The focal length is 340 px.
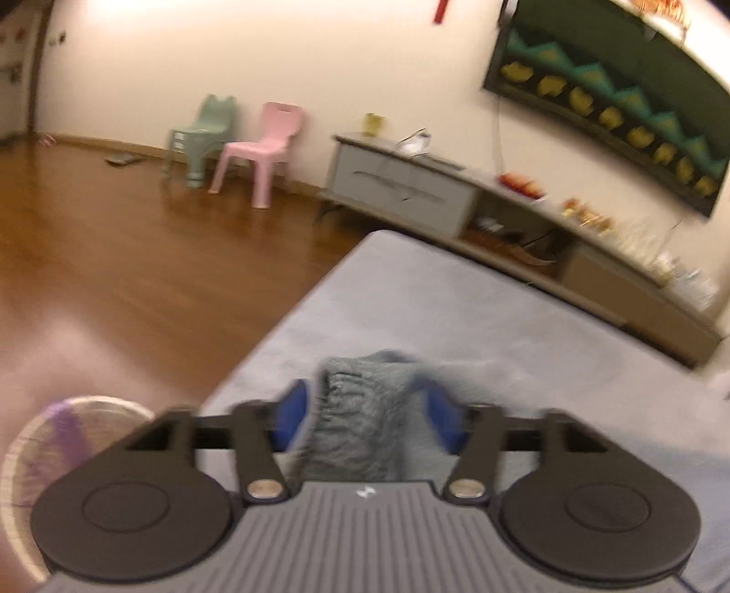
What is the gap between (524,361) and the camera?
288 mm

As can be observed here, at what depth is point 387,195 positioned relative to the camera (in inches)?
53.06

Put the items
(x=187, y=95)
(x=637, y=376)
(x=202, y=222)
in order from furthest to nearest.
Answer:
(x=187, y=95) > (x=202, y=222) > (x=637, y=376)

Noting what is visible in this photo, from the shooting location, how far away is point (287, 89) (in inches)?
59.75

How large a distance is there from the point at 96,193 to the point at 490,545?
208.0 centimetres

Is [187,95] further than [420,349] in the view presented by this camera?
Yes

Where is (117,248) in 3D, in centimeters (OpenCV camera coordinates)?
(-93.0, -23.7, 101.1)

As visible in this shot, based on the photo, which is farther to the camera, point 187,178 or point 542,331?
point 187,178

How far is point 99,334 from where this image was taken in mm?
699

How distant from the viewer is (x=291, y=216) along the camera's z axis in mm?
1526

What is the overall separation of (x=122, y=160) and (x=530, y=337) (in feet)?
8.55

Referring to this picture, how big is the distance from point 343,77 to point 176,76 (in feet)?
4.10

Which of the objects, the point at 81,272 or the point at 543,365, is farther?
the point at 81,272

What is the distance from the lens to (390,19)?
1182mm

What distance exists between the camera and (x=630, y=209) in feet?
4.10

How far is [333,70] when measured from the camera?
1.40 meters

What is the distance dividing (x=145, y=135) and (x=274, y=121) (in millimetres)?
1238

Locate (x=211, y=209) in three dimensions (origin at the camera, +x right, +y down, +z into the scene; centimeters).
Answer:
(-71.5, -47.4, 141.2)

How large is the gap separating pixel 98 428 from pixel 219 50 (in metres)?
2.16

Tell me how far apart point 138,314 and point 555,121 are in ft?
5.84

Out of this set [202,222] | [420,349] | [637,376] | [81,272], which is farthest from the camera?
[202,222]

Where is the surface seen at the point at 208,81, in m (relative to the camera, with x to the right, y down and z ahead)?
(-0.982, -1.427, 1.595)

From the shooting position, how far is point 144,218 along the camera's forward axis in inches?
48.15
